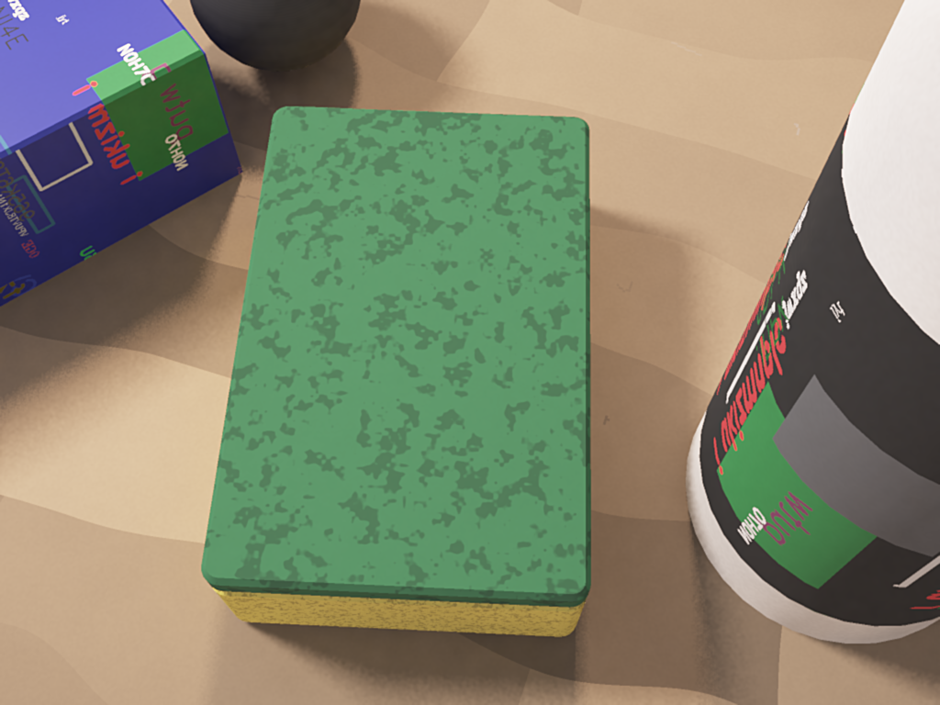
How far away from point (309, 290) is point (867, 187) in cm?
11.2

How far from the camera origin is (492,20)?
27.1 centimetres

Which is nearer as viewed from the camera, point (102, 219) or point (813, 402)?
point (813, 402)

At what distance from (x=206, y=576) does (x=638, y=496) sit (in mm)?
85

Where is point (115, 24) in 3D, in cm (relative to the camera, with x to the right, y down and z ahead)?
(-7.1, -6.5, 21.7)

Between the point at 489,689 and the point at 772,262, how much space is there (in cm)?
11.1

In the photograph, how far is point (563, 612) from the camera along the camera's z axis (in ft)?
0.605

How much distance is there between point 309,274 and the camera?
0.204 m

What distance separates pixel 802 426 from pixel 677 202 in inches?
4.18

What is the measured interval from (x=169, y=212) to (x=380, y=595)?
0.110m

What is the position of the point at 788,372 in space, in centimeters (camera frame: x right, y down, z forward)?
(4.4, 0.3, 14.9)

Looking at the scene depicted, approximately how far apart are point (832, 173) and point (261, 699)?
0.445ft

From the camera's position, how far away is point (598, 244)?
0.793 feet

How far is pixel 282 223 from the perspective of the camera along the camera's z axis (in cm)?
20.9

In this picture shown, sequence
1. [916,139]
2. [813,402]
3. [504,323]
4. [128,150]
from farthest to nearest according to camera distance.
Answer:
[128,150] > [504,323] > [813,402] > [916,139]

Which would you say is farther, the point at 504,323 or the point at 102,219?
the point at 102,219

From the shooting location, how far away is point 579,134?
218 mm

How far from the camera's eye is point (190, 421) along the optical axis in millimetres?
223

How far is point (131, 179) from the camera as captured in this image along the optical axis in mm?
229

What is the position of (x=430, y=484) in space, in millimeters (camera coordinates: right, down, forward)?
(-7, 22, 185)

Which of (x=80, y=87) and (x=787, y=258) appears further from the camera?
(x=80, y=87)

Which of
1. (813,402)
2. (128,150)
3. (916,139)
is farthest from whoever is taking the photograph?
(128,150)

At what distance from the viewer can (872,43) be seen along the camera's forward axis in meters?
0.268
